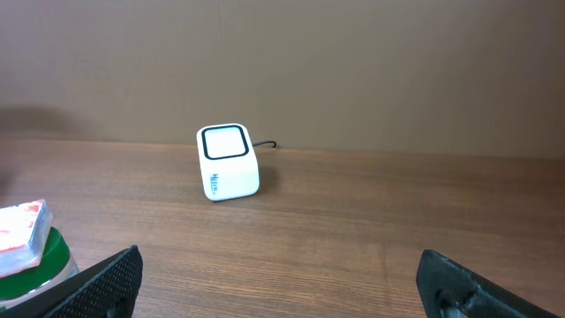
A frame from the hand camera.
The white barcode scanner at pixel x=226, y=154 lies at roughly 464 mm from the camera.
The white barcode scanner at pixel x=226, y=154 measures 85 mm across.
